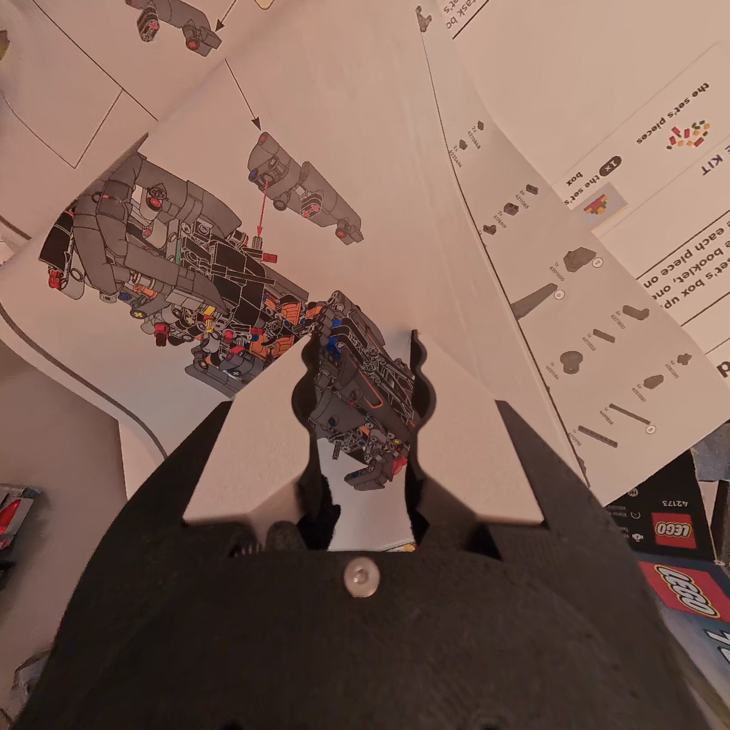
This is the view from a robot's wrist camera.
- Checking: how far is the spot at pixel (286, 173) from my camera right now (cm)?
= 12.2
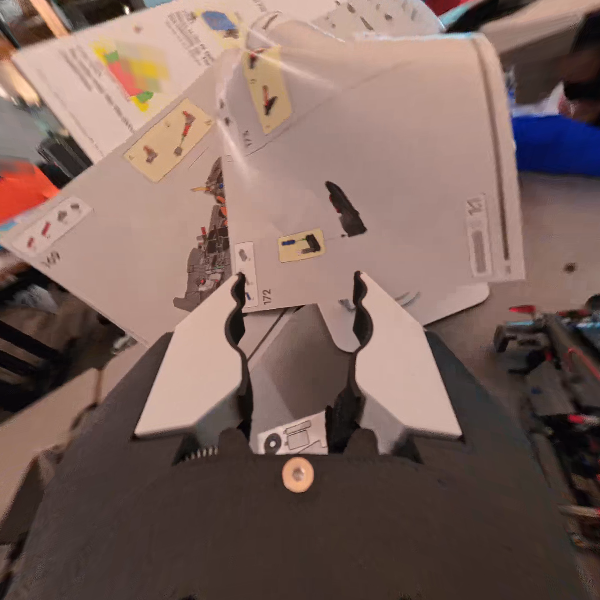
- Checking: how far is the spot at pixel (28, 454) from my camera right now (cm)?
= 40.7
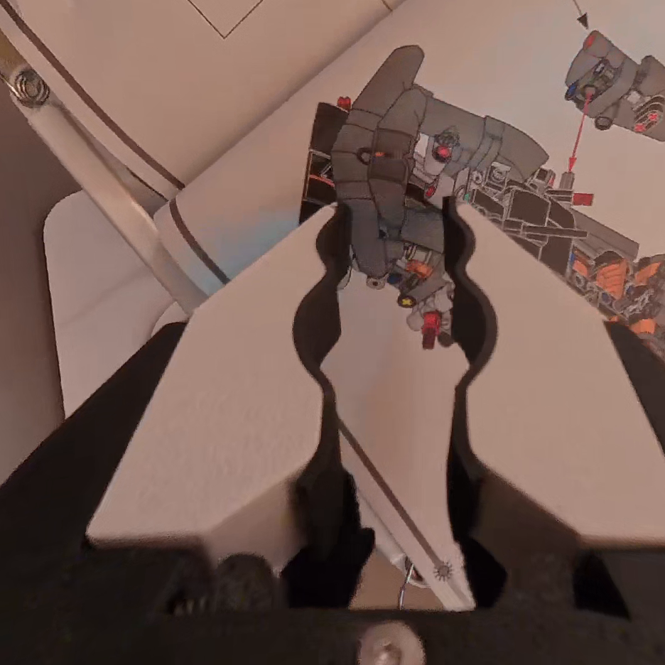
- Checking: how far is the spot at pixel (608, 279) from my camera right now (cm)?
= 15.2
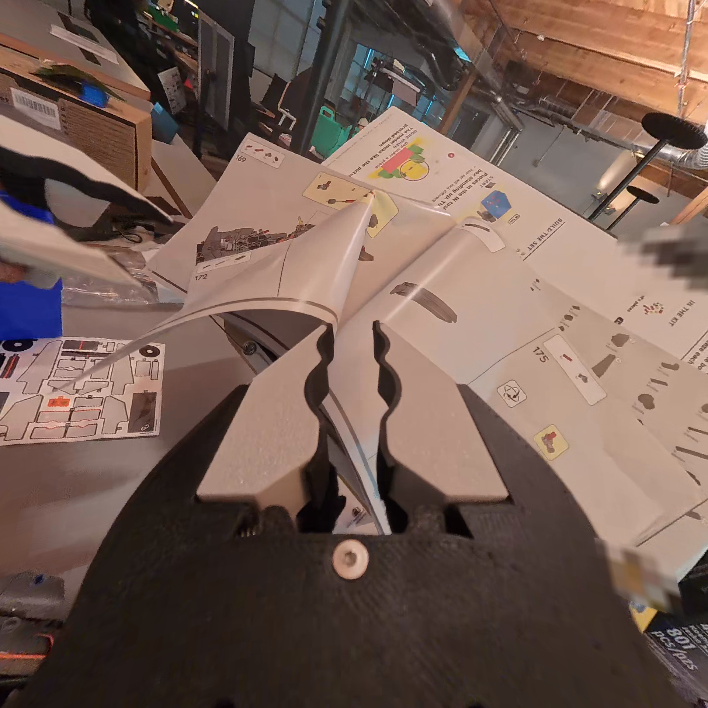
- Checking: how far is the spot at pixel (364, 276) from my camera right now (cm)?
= 24.1
